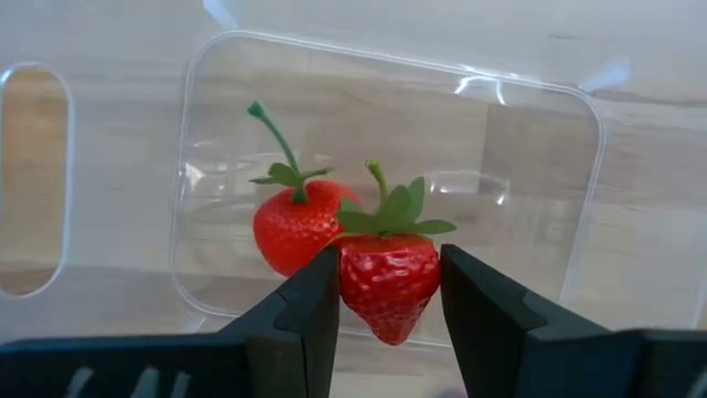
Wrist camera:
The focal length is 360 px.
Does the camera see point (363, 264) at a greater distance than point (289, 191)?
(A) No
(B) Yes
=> (A)
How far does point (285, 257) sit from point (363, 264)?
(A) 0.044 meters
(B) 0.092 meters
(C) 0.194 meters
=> (A)
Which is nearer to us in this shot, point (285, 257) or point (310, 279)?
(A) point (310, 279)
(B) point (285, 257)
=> (A)
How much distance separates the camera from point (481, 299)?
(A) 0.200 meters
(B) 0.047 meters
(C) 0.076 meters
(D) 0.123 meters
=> (C)
